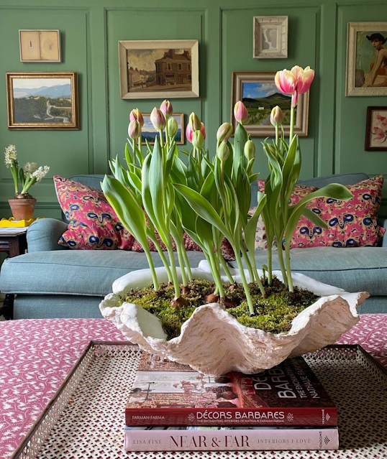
Query: Guess how far the pink patterned pillow near (340, 217) is from the lens. Report lengths in feet.
Result: 11.9 feet
Query: Guess how far the surface at (322, 357) is from the lens. Report lengths in feet.
Result: 6.8 feet
Query: Guess how far the terracotta pot near (22, 208) is from the lens. Report lengths in feet.
Result: 12.9 feet
Query: Guess how far the sofa cushion near (89, 218) is from the lens. Report lengths in feet.
Result: 11.6 feet
